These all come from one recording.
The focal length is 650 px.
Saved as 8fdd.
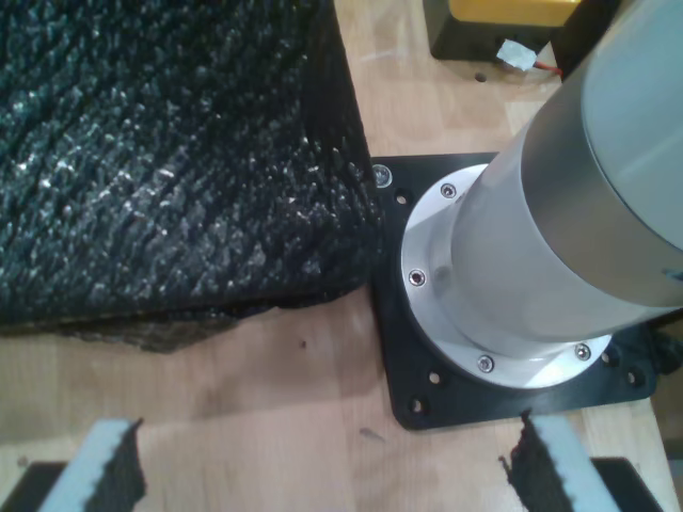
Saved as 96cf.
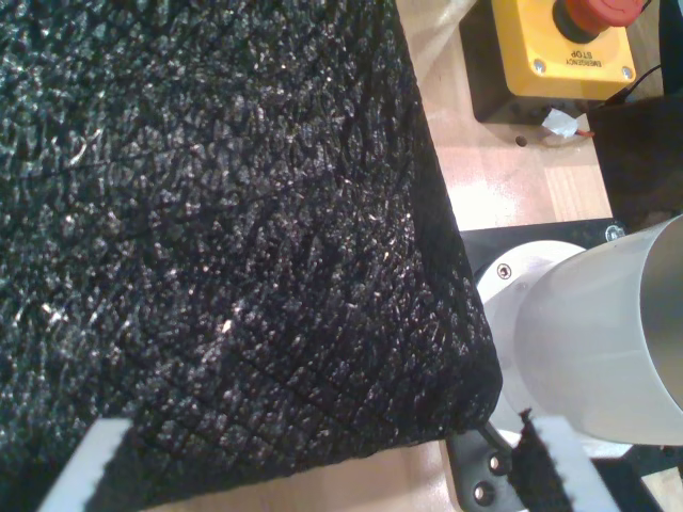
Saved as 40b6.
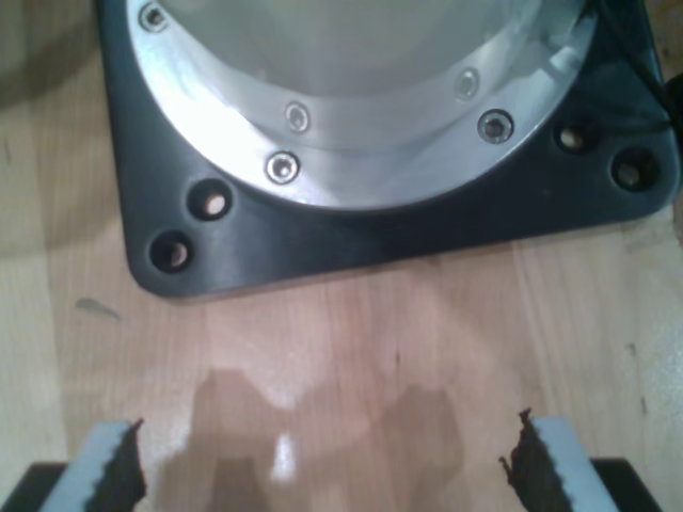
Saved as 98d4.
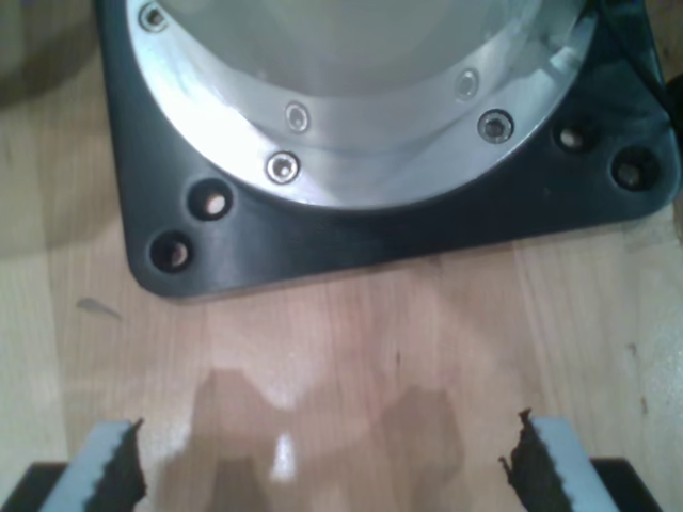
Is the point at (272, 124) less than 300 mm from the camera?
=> Yes
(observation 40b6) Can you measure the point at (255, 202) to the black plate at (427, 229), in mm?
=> ~46 mm
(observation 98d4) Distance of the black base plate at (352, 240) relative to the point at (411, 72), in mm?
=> ~52 mm
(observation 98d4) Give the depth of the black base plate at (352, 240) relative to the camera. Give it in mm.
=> ~171 mm
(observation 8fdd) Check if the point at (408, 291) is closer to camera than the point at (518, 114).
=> Yes
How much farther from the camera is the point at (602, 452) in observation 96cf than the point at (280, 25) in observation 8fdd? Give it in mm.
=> 70 mm
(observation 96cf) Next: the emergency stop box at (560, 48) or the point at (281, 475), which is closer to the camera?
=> The point at (281, 475)
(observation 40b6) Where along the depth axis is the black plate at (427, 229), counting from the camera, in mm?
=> ~170 mm
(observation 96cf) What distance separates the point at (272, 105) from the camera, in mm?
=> ~244 mm
